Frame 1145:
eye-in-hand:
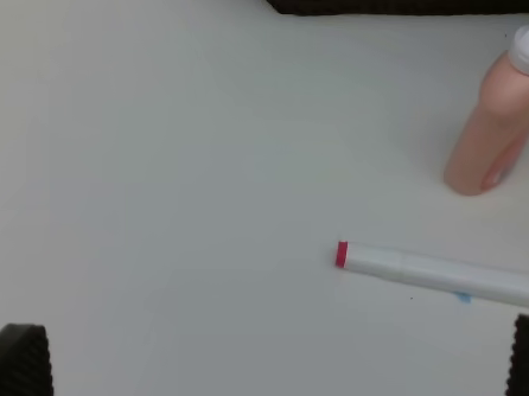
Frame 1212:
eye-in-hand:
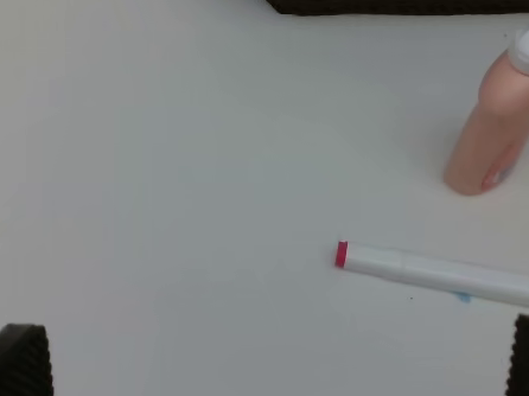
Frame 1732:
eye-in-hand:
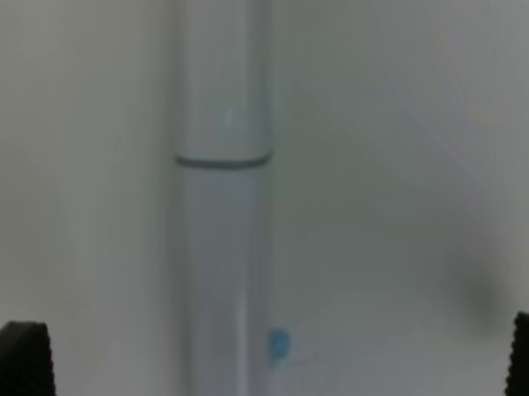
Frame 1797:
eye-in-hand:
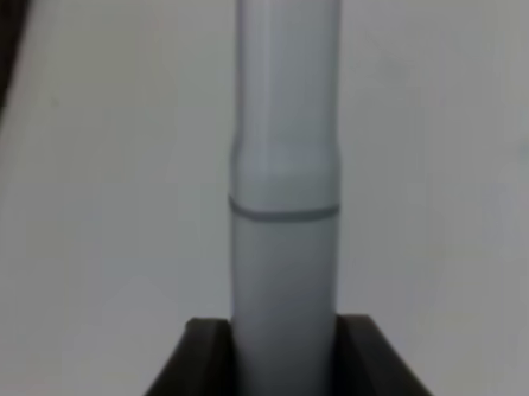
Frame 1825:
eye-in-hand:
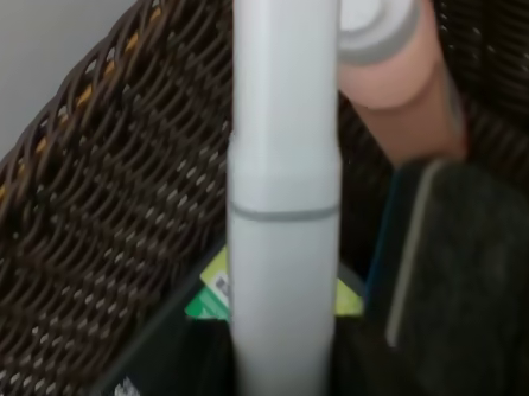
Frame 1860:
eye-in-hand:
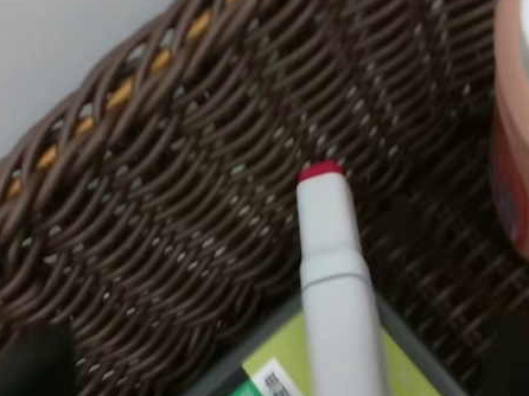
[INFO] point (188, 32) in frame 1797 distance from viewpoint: 276 mm
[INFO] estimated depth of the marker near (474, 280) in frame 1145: 411 mm
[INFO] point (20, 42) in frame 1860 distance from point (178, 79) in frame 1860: 48 mm
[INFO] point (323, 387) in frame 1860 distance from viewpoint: 145 mm
